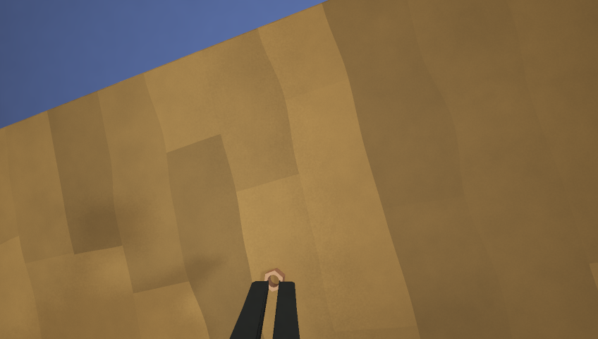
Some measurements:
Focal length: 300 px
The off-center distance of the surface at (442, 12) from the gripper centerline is 0.103 m to the right.
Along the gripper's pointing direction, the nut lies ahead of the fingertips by 0.075 m.
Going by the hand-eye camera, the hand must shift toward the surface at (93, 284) down.
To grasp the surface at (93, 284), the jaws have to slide left.
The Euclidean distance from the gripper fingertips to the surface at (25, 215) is 0.272 m.
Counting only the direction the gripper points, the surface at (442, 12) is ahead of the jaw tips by 0.101 m.
